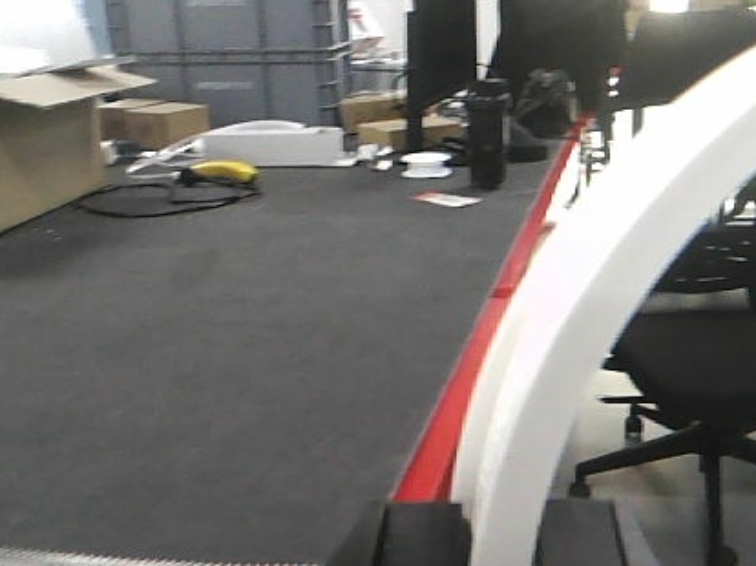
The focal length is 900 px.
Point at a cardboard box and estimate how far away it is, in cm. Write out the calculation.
Location: (156, 125)
Edges: (127, 132), (209, 113)
Size in pixels = √((209 − 127)² + (132 − 113)²) = 84 px
True size ≈ 22.2 cm
Distance from the camera = focal length × true size ÷ size in pixels = 900 × 22.2 ÷ 84 = 237.9 cm
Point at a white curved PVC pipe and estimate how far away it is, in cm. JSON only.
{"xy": [718, 134], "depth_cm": 9.4}
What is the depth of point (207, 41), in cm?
256.3
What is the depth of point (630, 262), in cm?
9.5
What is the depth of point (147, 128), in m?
2.342
